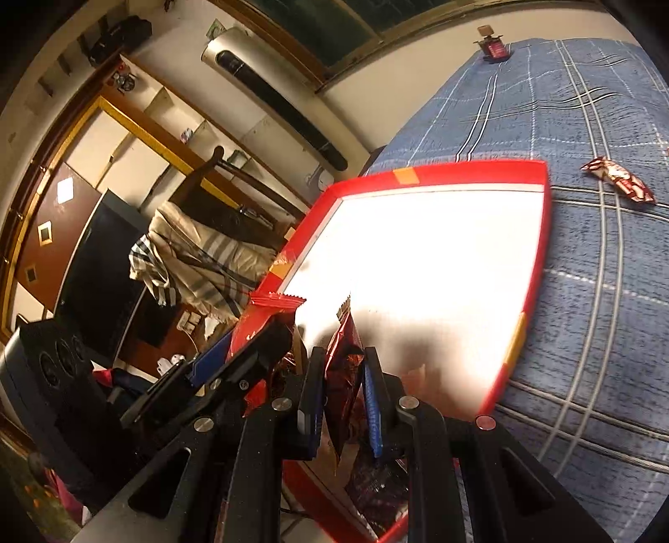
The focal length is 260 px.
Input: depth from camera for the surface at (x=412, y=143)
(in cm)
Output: 30.6 centimetres.
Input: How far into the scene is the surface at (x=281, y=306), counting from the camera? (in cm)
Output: 14.5 centimetres.
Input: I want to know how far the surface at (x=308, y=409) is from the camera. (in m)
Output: 0.075 metres.
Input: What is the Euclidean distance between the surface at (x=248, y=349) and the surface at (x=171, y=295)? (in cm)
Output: 64.5 centimetres.
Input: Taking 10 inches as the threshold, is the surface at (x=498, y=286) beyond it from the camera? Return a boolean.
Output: False
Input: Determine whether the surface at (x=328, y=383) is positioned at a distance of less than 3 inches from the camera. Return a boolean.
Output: False
